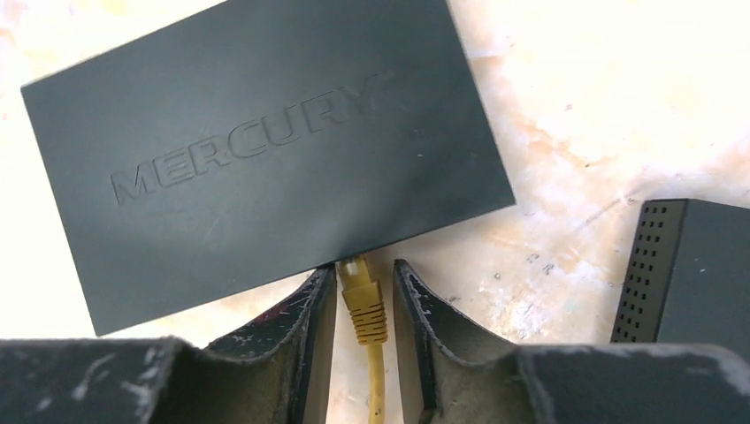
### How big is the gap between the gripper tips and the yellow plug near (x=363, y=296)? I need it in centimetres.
1.7 centimeters

